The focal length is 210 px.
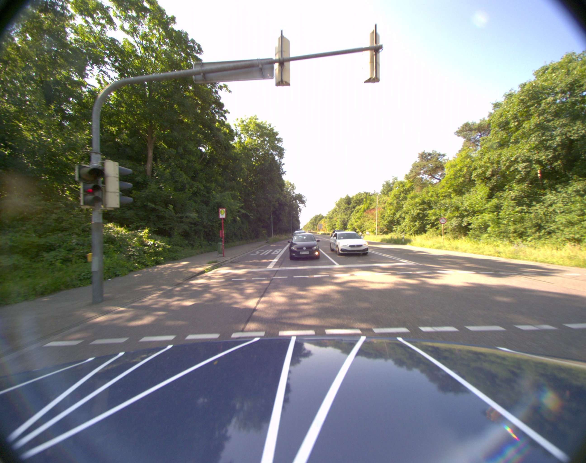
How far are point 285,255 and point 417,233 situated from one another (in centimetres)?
2596

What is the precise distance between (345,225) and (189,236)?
6638 cm

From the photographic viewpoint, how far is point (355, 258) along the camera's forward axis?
11.8m

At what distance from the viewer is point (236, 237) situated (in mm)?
26798

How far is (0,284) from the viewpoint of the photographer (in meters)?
5.96

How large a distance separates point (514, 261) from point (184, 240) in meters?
21.0

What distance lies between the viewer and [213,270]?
9.59 metres

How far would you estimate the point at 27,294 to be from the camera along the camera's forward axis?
5601 millimetres

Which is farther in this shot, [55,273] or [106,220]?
[106,220]

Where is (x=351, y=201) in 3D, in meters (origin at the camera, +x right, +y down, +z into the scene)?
(21.70, -12.07, 77.51)

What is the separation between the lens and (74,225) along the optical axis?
31.7ft

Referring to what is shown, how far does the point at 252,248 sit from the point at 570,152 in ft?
91.4

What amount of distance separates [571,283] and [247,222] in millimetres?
27402

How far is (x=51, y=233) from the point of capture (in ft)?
29.6

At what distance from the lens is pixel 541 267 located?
364 inches

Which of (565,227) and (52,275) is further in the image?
(565,227)

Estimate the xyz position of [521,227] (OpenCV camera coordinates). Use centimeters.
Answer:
(1765, -53, 1595)

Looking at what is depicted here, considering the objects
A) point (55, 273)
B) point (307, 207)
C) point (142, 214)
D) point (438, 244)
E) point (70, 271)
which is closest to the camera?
point (55, 273)

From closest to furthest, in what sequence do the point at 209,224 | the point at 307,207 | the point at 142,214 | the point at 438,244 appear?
the point at 142,214
the point at 209,224
the point at 438,244
the point at 307,207

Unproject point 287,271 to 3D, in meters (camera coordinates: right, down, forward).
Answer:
(-0.29, 1.61, 8.85)

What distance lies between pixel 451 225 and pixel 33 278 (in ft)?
96.6

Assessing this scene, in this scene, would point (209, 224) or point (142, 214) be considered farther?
point (209, 224)

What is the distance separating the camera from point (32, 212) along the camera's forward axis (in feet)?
29.4
